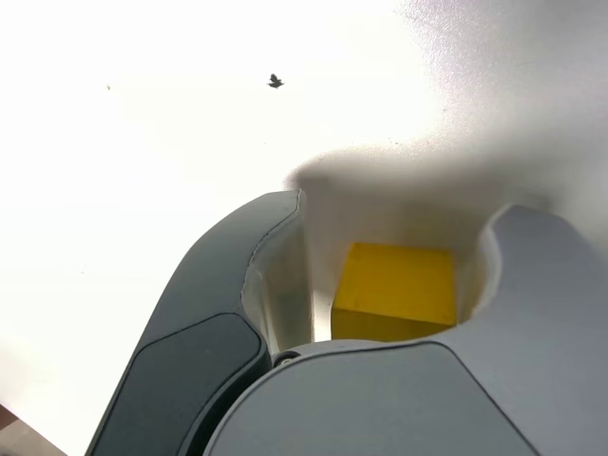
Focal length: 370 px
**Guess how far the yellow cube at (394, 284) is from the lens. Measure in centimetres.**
approximately 12.9 cm

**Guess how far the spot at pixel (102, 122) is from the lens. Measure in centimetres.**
approximately 16.0 cm

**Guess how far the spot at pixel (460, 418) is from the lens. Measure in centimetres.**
approximately 5.0 cm

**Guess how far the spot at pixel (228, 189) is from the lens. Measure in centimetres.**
approximately 16.0 cm

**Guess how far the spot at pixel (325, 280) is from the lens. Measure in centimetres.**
approximately 17.3 cm

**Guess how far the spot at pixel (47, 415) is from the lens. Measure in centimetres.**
approximately 37.8 cm

